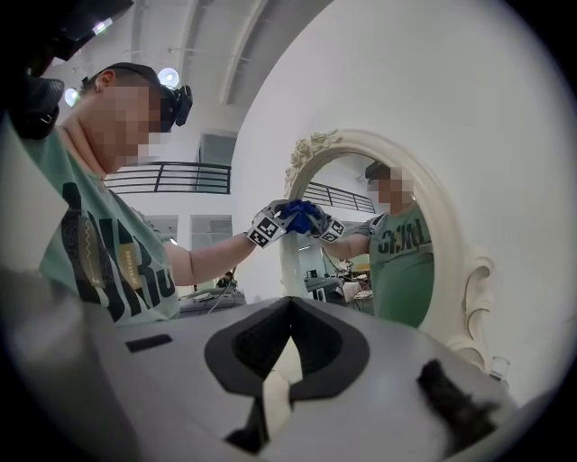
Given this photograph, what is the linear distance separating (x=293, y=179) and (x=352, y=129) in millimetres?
246

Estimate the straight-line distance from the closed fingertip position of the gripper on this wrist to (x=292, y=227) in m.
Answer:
0.377

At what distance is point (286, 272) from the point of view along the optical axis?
51.8cm

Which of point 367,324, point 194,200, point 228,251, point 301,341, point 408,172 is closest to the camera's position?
point 367,324

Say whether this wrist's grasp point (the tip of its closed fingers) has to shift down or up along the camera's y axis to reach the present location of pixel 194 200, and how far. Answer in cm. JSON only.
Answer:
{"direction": "up", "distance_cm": 59.4}

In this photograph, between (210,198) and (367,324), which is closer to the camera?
(367,324)

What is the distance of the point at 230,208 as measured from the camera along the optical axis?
2.320 m

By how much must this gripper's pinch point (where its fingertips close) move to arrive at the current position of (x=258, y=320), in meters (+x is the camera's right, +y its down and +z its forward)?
(-0.011, -0.002, -0.038)

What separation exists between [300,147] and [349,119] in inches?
6.35

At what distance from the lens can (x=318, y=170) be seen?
0.419 m

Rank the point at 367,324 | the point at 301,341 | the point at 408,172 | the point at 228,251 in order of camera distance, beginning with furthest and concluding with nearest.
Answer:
the point at 228,251
the point at 408,172
the point at 301,341
the point at 367,324

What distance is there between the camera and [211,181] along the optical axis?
2.597 metres

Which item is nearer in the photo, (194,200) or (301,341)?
(301,341)

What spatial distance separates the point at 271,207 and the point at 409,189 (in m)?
0.361

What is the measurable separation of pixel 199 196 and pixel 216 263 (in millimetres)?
2317

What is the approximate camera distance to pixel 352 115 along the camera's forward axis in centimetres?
24.3

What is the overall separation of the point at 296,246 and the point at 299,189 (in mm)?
222

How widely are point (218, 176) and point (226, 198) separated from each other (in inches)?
30.90

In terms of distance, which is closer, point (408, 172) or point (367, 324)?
point (367, 324)

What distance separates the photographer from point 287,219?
1.472ft

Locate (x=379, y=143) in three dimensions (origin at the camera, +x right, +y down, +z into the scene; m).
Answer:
(0.164, -0.163, 0.200)

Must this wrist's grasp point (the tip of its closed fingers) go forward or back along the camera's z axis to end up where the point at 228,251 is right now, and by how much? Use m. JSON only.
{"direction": "forward", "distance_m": 0.311}

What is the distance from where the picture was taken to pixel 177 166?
2279 mm

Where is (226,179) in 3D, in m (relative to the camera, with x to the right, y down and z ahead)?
(-1.377, -1.137, 2.661)

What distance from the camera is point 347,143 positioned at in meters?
0.260

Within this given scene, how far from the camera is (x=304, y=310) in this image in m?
0.086

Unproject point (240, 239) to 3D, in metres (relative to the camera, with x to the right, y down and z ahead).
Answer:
(-0.164, 0.025, 0.427)
